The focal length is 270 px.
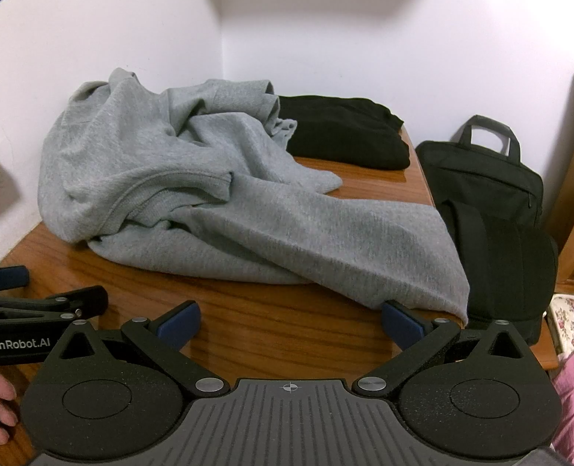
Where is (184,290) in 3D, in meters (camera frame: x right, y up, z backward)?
(-0.062, -0.034, -0.156)

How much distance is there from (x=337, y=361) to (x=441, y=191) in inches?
16.72

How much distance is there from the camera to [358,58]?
0.494m

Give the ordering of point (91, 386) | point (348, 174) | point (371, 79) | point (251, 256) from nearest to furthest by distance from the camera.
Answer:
1. point (91, 386)
2. point (251, 256)
3. point (348, 174)
4. point (371, 79)

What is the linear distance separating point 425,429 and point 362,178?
10.40 inches

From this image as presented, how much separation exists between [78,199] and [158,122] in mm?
135

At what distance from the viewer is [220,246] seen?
16.6 centimetres

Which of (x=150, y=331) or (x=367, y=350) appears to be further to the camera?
(x=367, y=350)

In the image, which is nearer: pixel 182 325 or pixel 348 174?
pixel 182 325

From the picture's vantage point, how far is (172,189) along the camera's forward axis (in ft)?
0.663

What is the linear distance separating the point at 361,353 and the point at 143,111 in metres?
0.298

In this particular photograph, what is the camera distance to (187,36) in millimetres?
450

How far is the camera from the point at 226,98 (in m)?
0.263

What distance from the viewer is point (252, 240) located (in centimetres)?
15.0

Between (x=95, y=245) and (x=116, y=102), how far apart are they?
0.482 feet

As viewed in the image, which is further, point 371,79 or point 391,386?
point 371,79

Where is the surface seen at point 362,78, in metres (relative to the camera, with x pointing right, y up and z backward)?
(0.162, 0.337, -0.516)

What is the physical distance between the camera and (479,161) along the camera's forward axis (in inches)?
16.92

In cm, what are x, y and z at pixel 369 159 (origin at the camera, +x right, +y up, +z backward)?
(9.4, 8.4, -29.6)

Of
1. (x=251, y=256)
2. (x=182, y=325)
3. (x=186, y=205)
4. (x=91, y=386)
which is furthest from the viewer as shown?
(x=186, y=205)

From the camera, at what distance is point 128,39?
12.24 inches

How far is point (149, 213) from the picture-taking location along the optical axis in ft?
0.634

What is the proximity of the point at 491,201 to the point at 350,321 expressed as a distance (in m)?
0.453
